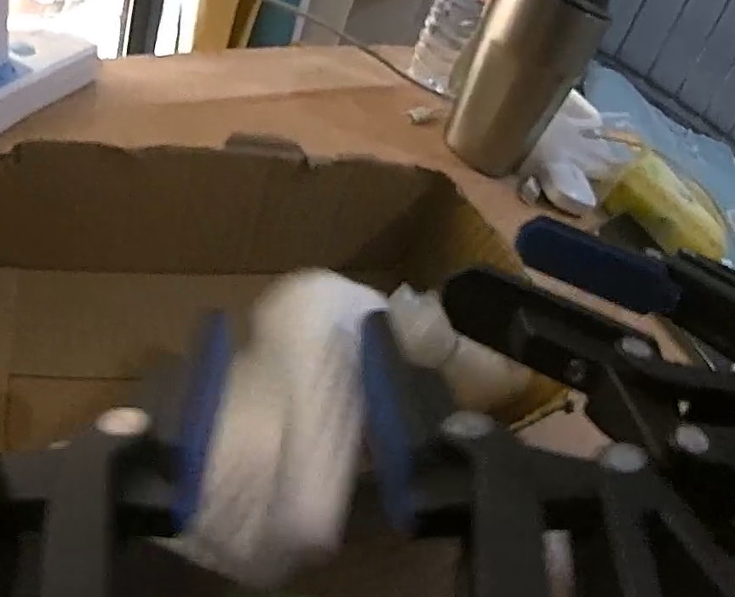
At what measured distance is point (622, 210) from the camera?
0.421 meters

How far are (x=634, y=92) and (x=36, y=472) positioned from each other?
6.415ft

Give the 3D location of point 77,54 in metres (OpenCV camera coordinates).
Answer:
(-0.192, -0.157, 0.280)

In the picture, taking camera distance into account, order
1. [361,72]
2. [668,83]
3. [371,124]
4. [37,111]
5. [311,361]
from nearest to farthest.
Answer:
[311,361], [37,111], [371,124], [361,72], [668,83]

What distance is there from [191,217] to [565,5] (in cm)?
27.1

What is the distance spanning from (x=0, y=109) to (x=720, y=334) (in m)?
0.362

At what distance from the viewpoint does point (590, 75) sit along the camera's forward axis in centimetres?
160.7

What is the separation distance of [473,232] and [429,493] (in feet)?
0.582

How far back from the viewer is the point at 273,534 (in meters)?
0.102

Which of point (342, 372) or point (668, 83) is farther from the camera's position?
point (668, 83)

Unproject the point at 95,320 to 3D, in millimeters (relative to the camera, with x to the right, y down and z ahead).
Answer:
(-113, 13, 200)

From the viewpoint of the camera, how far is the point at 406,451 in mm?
81

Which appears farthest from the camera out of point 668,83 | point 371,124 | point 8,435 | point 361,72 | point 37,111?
point 668,83

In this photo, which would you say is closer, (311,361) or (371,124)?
(311,361)

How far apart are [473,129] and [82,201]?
29.2 cm

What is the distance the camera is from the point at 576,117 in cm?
48.6

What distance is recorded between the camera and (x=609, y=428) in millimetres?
99

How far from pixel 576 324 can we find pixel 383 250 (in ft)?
0.537

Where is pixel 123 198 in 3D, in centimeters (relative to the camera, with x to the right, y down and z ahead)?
(-9.7, -3.8, 19.0)

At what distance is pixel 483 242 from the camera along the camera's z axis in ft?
0.771

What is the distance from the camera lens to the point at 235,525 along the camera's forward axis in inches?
4.05

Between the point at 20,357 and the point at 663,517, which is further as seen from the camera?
the point at 20,357

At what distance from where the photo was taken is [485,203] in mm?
375
